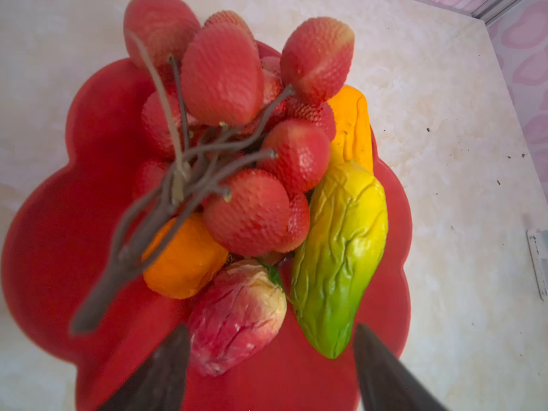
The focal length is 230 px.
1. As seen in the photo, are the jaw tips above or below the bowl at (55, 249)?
below
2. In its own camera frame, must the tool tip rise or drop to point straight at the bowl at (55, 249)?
up
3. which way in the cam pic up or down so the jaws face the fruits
up
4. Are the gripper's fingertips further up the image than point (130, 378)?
yes
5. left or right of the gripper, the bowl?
left
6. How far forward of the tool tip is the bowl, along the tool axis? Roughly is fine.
3 cm
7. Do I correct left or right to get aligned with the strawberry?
left
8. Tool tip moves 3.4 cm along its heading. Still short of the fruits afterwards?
no
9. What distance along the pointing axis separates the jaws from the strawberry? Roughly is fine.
3 cm
